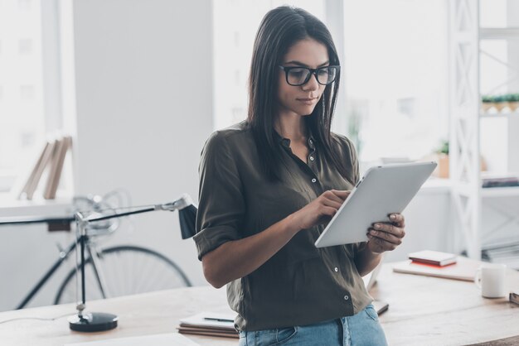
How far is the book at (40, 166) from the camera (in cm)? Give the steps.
Endpoints: (55, 140), (25, 198)
Actual size ~ 32.7 cm
Size in the image = sqrt((55 - 25)**2 + (198 - 140)**2) = 65 px
Focal length ~ 730 px
Distance = focal length * actual size / size in the image = 730 * 32.7 / 65 = 367.2 cm
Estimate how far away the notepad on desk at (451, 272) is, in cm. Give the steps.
Endpoints: (395, 264), (476, 275)
Actual size ~ 29.2 cm
Size in the image = sqrt((476 - 395)**2 + (275 - 264)**2) = 82 px
Distance = focal length * actual size / size in the image = 730 * 29.2 / 82 = 260.0 cm
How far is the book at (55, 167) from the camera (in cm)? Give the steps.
Endpoints: (65, 136), (46, 199)
Actual size ~ 32.6 cm
Size in the image = sqrt((65 - 46)**2 + (199 - 136)**2) = 66 px
Distance = focal length * actual size / size in the image = 730 * 32.6 / 66 = 360.6 cm
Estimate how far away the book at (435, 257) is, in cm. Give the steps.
Endpoints: (408, 254), (456, 261)
Actual size ~ 17.6 cm
Size in the image = sqrt((456 - 408)**2 + (261 - 254)**2) = 49 px
Distance = focal length * actual size / size in the image = 730 * 17.6 / 49 = 262.2 cm
